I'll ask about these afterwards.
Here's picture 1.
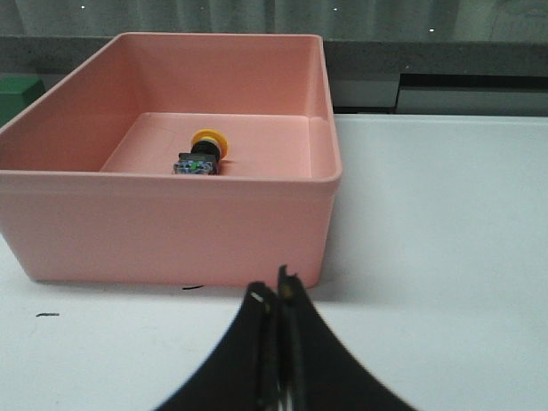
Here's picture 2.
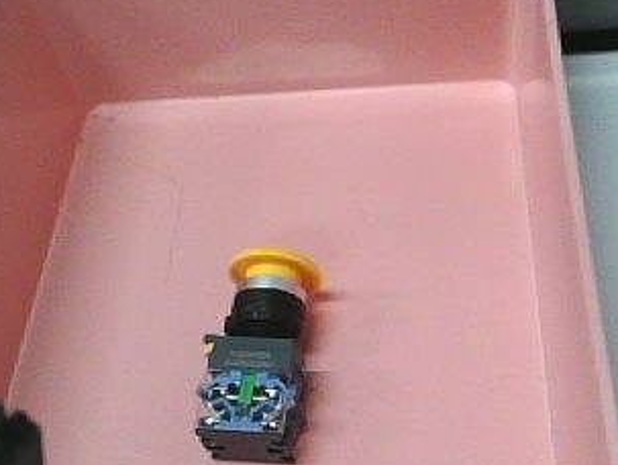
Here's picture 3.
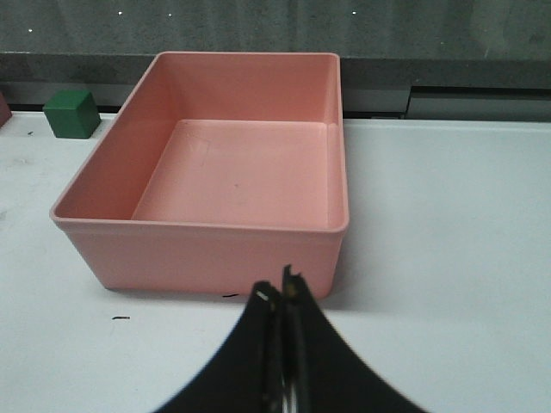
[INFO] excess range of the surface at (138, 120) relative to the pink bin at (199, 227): 6.5 inches.
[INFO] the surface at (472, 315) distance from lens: 15.1 inches.
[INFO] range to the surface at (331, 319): 15.1 inches.
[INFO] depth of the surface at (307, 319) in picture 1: 3.6 inches.
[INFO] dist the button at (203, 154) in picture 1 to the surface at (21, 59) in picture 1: 12.5 inches.
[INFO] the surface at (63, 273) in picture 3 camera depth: 16.9 inches.
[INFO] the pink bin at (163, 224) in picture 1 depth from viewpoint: 11.4 inches.
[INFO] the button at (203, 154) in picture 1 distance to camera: 16.7 inches.
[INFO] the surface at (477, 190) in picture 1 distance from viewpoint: 17.3 inches.
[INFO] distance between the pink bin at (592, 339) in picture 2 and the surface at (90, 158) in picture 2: 11.5 inches.
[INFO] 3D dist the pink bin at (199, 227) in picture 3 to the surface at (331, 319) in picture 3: 5.9 inches.
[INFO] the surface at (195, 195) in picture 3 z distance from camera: 19.9 inches.
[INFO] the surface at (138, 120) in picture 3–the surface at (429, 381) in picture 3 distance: 15.7 inches.
